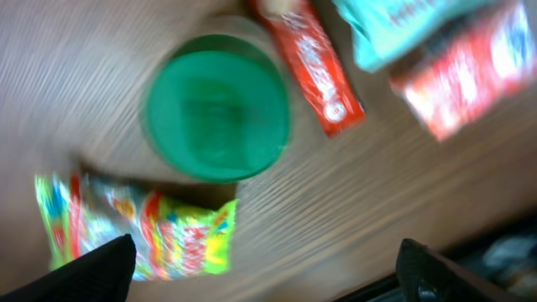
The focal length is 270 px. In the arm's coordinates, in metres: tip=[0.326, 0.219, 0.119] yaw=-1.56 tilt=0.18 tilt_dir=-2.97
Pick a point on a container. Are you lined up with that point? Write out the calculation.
Container: at (237, 86)
Where the gripper would land: (262, 102)
Gap right in the picture ~ -0.017 m
Gap up in the picture ~ 0.012 m
Picture right, in the arm's axes = (cos(yaw), sin(yaw)) = (cos(-1.56), sin(-1.56)) = (0.011, -1.000)
Picture up, in the arm's axes = (-sin(yaw), cos(yaw)) = (1.000, 0.011)
Move = gap right * picture right + gap up * picture up = -0.017 * (0.011, -1.000) + 0.012 * (1.000, 0.011) = (0.012, 0.017) m
New position = tip + move = (0.326, 0.219) + (0.012, 0.017) = (0.338, 0.236) m
Length of the move = sqrt(0.012**2 + 0.017**2) = 0.021 m
Lined up (within 0.02 m)? 0.021 >= 0.02, so no
